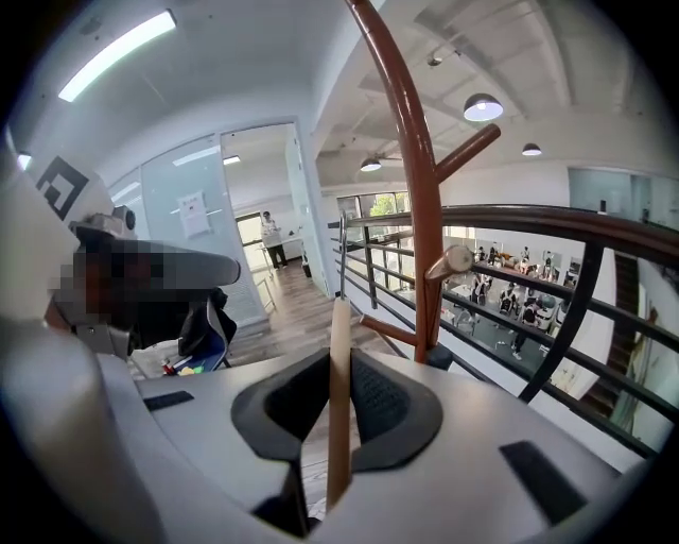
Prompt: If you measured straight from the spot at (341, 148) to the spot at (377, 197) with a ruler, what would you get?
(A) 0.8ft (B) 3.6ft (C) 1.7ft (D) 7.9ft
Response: D

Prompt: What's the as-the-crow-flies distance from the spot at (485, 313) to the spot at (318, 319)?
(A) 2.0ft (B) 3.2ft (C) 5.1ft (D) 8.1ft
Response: C

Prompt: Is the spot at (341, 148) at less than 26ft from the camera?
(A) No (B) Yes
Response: B

